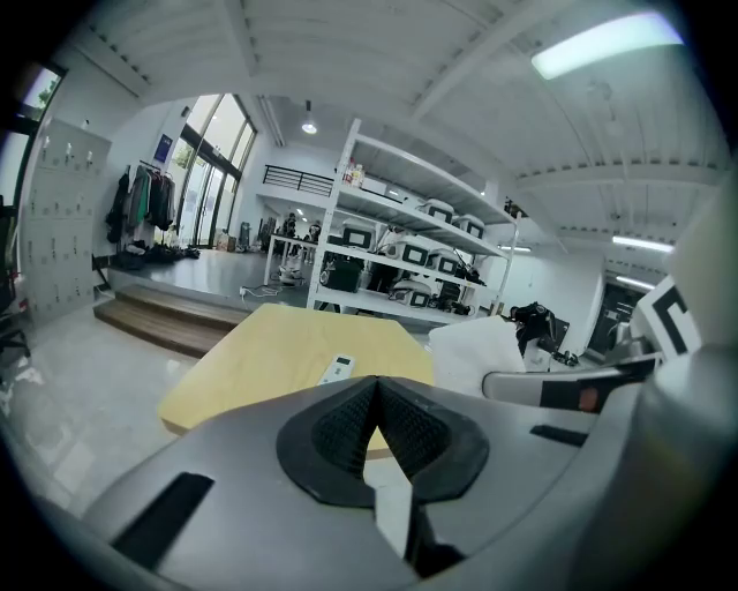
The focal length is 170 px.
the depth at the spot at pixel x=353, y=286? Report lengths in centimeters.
152.2 cm.

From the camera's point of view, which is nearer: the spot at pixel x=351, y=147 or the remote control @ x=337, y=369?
The remote control @ x=337, y=369.

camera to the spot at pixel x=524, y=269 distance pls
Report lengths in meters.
4.326 m.

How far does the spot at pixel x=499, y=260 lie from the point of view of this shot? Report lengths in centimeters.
504.3 cm.

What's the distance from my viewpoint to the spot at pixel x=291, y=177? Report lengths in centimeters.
609.2 cm.

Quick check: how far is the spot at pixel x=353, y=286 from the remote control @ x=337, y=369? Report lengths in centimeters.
120.4 cm.

